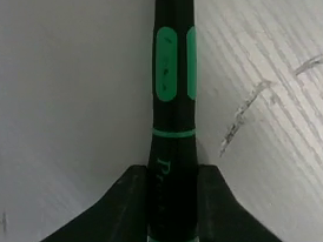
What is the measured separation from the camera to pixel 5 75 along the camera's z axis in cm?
13.8

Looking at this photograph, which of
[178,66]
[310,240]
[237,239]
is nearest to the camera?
[237,239]

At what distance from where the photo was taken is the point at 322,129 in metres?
0.144

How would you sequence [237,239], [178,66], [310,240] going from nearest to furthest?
[237,239] → [178,66] → [310,240]

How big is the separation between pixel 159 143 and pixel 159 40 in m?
0.030

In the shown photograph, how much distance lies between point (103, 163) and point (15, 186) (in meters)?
0.029

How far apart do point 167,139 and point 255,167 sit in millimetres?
32

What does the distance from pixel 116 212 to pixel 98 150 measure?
0.045m

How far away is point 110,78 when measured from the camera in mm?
139

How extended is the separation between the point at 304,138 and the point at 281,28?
0.036 m

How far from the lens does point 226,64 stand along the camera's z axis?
0.452ft

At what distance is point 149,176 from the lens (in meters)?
0.142

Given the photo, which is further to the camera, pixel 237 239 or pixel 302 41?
pixel 302 41

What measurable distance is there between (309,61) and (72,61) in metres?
0.071

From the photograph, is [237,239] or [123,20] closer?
[237,239]

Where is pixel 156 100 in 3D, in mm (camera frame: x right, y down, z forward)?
(-1, -6, 135)

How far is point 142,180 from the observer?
12.9 centimetres

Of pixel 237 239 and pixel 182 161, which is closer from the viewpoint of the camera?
pixel 237 239

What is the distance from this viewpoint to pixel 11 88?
13.9 centimetres

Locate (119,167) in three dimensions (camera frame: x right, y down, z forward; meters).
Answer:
(-0.013, 0.015, 0.147)

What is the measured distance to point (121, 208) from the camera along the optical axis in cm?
10.5

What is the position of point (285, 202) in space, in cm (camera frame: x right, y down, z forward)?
(4.2, 2.7, 15.1)

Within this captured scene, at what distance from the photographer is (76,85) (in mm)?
139
